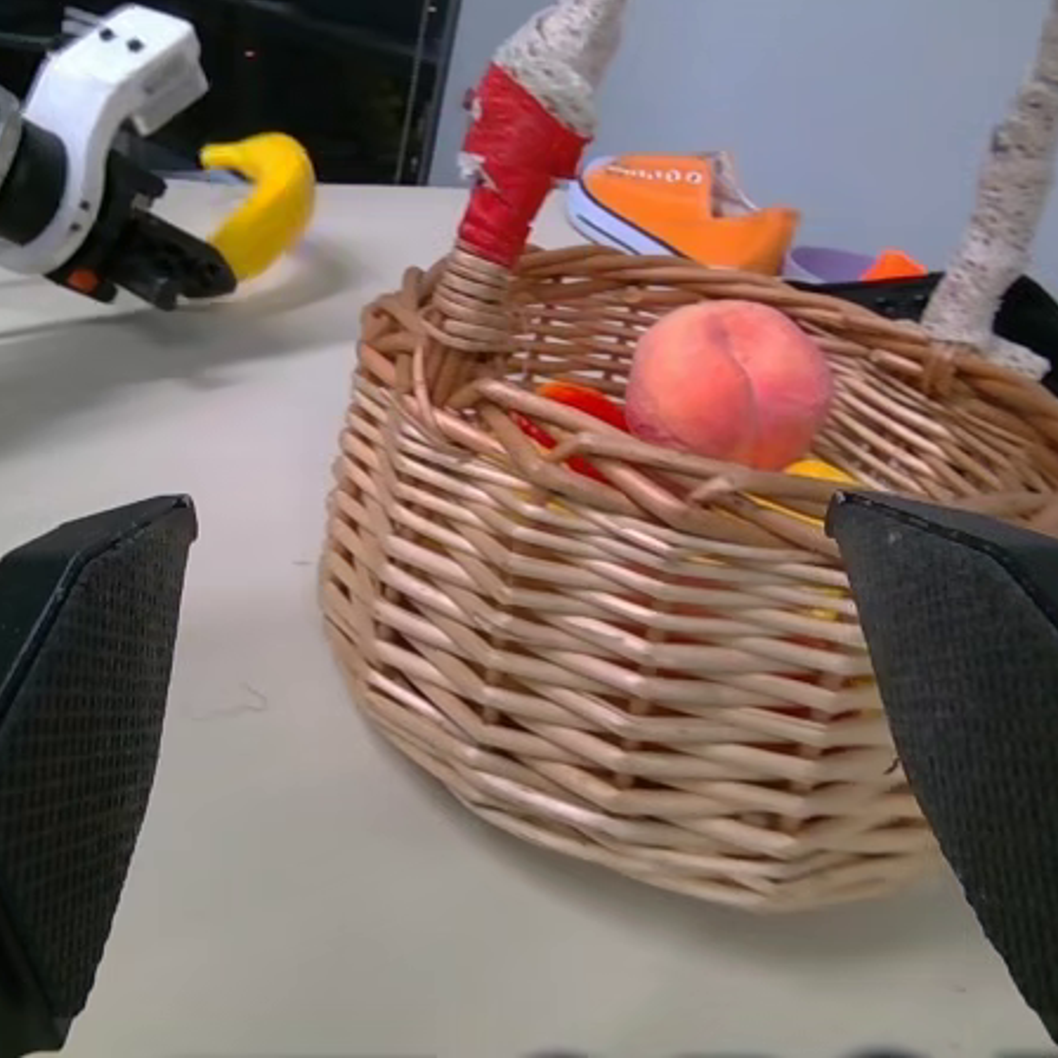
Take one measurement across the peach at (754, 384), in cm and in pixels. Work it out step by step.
True span ≈ 5.8 cm
Endpoints: (636, 358), (830, 401)
Span in the image = √((830 − 636)² + (401 − 358)²) = 199 px
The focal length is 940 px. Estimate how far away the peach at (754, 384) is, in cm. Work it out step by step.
Distance = focal length × true span ÷ span in the image = 940 × 5.8 ÷ 199 = 27.4 cm
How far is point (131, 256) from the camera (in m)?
0.39
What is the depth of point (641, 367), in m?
0.29
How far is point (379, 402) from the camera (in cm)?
22.3
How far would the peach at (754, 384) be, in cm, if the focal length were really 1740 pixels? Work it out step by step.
Distance = focal length × true span ÷ span in the image = 1740 × 5.8 ÷ 199 = 50.7 cm
